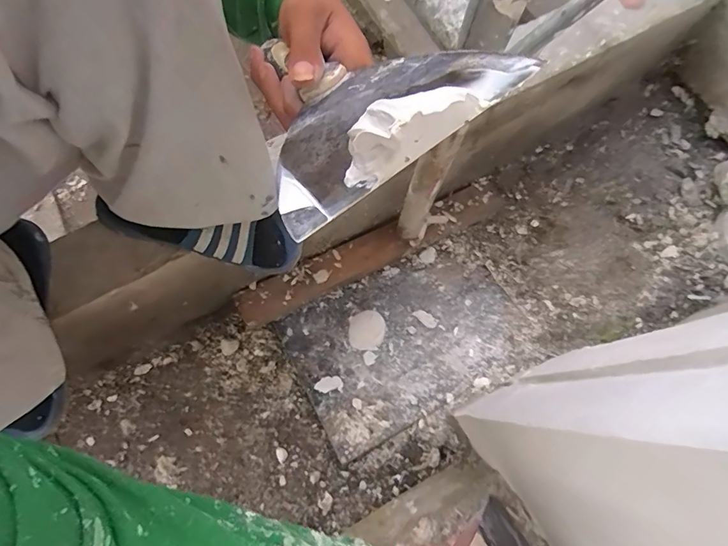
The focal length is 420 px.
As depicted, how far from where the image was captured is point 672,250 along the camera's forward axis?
0.83m

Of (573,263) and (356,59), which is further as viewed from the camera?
(573,263)

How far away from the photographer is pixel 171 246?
0.57 metres

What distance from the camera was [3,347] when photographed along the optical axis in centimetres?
44.0

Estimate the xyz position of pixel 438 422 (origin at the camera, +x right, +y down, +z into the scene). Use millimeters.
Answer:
(125, 252, 701)

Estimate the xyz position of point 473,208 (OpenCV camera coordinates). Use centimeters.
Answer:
(22.3, -13.2, 85.0)

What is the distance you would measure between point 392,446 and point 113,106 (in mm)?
620

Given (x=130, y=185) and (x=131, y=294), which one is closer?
(x=130, y=185)

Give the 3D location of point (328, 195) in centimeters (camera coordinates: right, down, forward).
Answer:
(-1.7, -3.7, 19.7)

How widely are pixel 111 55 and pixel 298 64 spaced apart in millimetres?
122

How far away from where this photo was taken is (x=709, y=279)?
2.558 feet

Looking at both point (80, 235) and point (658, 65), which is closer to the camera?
point (80, 235)

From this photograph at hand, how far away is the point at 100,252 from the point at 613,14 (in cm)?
90.0

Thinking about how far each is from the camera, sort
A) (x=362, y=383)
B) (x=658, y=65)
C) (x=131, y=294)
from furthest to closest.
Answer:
(x=658, y=65) > (x=362, y=383) > (x=131, y=294)

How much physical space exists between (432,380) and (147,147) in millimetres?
567

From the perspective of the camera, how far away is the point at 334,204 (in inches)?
7.54

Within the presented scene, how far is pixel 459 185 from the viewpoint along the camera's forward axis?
0.88 metres

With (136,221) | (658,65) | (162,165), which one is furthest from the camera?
(658,65)

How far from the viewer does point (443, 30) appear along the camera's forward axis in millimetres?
370

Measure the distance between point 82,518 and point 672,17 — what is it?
3.281 feet

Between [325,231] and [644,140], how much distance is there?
2.381 ft

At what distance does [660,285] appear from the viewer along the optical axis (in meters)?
0.81

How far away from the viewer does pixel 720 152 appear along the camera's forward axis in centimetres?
84.2
